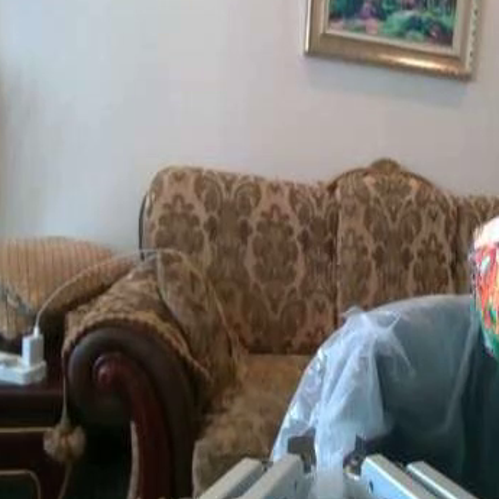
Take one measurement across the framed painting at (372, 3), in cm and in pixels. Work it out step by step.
Physical size: about 78.7 cm
Edge pixels: (308, 0), (480, 10)
Size in the image = sqrt((480 - 308)^2 + (10 - 0)^2) = 172 px
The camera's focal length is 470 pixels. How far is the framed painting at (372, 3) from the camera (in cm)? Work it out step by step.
Depth = focal length * physical size / size in the image = 470 * 78.7 / 172 = 215.1 cm
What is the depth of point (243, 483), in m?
0.149
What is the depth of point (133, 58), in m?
1.882
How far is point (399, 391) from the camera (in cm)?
23.4
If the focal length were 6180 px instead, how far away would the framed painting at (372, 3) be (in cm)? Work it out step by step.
Depth = focal length * physical size / size in the image = 6180 * 78.7 / 172 = 2827.7 cm
